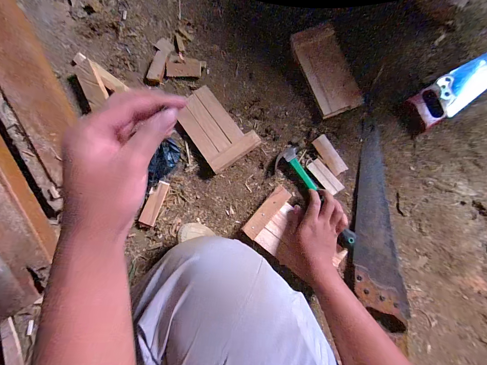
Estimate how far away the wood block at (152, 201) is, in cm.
55.8
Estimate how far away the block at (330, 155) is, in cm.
55.6
